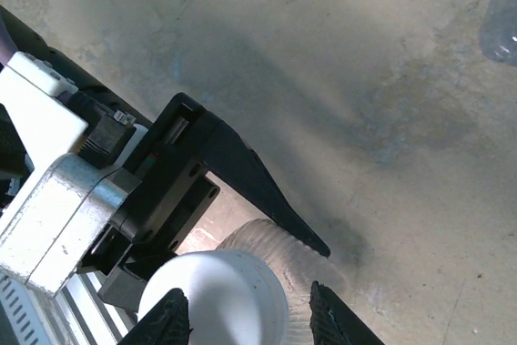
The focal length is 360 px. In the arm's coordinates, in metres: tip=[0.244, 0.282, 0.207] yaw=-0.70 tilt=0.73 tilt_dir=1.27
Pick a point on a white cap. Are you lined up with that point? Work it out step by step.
White cap: pixel (238, 304)
Spot straight below the gripper: (250, 306)
Offset right in the image ≈ -0.004 m
Offset up in the image ≈ 0.000 m
Image right, in the arm's axes = (cos(yaw), sin(yaw)) = (cos(-0.70), sin(-0.70)) = (0.765, -0.644)
Image up, in the arm's axes = (-sin(yaw), cos(yaw)) = (0.644, 0.765)
Move = offset right × image right + offset up × image up = -0.004 × (0.765, -0.644) + 0.000 × (0.644, 0.765) = (-0.003, 0.003) m
Goal = tip + move = (0.244, 0.282) + (-0.003, 0.003) = (0.241, 0.285) m
Distance to move = √((-0.003)² + 0.003²) = 0.004 m
Lined up (within 0.02 m)? 0.004 < 0.02, so yes
